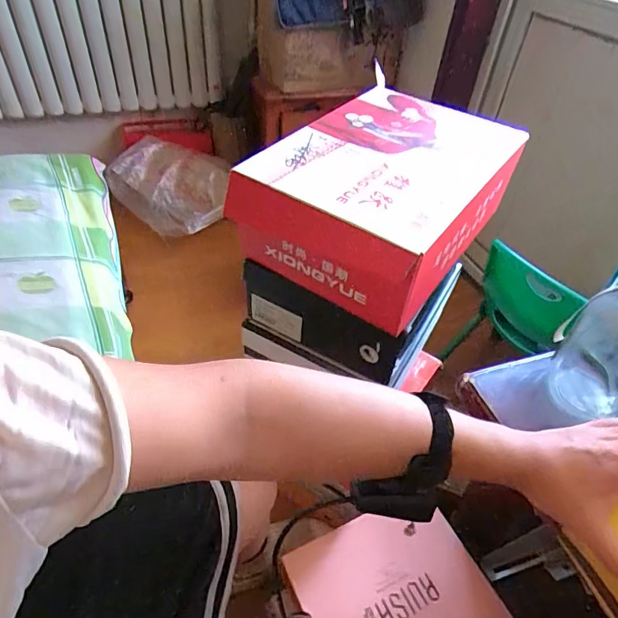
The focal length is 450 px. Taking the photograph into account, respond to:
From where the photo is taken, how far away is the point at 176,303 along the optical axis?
1658mm

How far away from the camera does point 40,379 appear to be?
0.741 feet

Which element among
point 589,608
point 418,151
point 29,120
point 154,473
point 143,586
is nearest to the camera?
point 154,473

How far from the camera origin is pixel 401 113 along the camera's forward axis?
61.3 centimetres

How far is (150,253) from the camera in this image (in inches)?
64.69

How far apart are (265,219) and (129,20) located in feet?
4.138

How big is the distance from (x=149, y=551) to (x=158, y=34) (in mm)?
1556

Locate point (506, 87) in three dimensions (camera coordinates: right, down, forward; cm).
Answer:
(70.3, -78.5, 159.0)

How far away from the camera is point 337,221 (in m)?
0.436

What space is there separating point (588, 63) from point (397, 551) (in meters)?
1.235

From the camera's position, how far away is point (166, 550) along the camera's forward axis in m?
0.436

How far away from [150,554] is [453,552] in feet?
1.828

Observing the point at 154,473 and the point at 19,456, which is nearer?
the point at 19,456

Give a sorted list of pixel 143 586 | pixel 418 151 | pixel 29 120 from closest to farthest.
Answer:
pixel 143 586 → pixel 418 151 → pixel 29 120

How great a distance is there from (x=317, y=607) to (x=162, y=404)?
61.7cm

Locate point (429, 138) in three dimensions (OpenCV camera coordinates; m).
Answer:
(0.153, -0.216, 0.567)

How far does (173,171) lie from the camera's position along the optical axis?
1.706 metres

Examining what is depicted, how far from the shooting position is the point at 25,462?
0.211 m

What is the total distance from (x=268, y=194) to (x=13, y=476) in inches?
13.51

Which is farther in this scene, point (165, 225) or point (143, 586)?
point (165, 225)

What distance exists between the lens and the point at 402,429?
1.076 ft

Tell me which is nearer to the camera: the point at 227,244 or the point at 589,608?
the point at 589,608

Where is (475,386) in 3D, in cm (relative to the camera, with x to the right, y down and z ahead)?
(26.2, 12.2, 70.6)
